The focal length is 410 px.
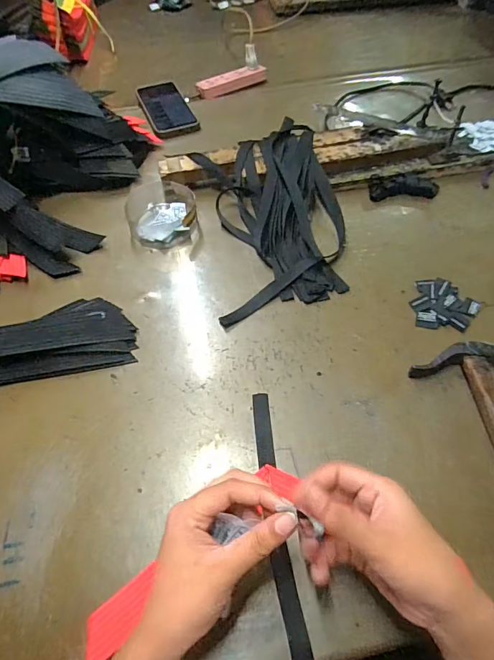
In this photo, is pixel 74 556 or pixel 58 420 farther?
pixel 58 420

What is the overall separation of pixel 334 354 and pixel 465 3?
3.985 ft

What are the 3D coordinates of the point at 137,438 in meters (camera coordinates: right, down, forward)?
(-0.112, 0.111, 0.417)

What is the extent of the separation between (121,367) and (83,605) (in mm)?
224

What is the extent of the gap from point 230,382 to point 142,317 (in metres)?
0.14

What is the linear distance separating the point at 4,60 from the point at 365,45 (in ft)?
3.62

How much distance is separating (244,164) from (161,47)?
61.8 centimetres

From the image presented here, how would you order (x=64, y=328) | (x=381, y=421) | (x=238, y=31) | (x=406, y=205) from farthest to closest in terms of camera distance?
(x=238, y=31) → (x=406, y=205) → (x=64, y=328) → (x=381, y=421)

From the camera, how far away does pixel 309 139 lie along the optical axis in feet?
2.07

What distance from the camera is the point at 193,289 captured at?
52.2 centimetres

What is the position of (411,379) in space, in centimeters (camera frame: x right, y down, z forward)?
(18.1, 5.4, 44.6)

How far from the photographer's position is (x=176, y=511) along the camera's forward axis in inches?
10.66

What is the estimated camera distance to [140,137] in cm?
67.8

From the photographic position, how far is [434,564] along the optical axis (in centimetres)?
25.2

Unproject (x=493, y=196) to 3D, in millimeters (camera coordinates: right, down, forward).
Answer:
(378, -204, 622)

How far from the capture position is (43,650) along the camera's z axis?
323 millimetres

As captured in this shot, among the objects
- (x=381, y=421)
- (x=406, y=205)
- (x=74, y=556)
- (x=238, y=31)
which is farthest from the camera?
(x=238, y=31)

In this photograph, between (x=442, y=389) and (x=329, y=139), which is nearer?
(x=442, y=389)

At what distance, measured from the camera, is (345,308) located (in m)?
0.51

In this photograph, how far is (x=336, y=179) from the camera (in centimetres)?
62.1

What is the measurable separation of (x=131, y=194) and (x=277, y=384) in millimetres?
387

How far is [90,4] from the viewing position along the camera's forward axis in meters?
0.99
